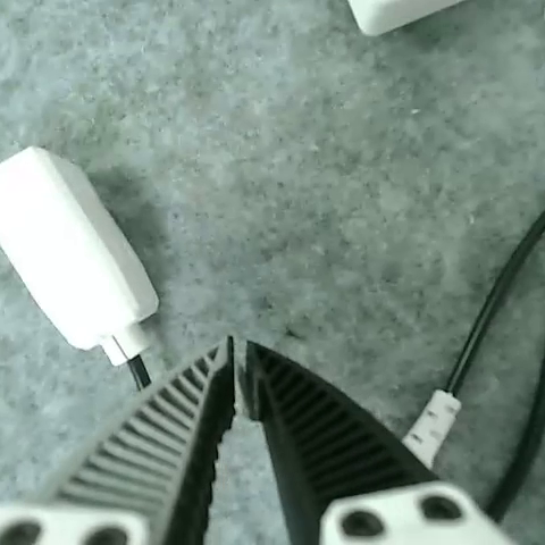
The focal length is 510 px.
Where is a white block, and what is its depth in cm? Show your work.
Position in the image: (63, 243)
Opposite edges: (10, 158), (134, 356)
Span in the image = sqrt((134 - 10)**2 + (356 - 158)**2) = 234 px
Real span ~ 5.7 cm
Depth = focal length * real span / span in the image = 510 * 5.7 / 234 = 12.4 cm
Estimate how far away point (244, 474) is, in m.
0.148
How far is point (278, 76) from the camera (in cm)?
14.6
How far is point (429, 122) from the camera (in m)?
0.142
